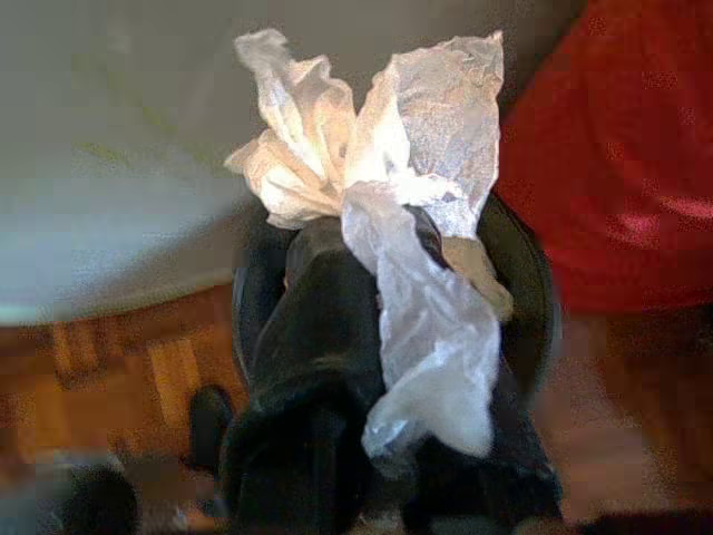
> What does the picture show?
A dark gripper is at some crumpled, thin white paper or tissue above a dark round container on a wooden floor, with a pale surface on the left and something red on the right.
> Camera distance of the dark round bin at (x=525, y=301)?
Approx. 442 mm.
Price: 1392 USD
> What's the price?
The price is 1392 USD.
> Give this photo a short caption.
Crumpled white tissue at a gripper
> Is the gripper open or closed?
Looks closed on the tissue
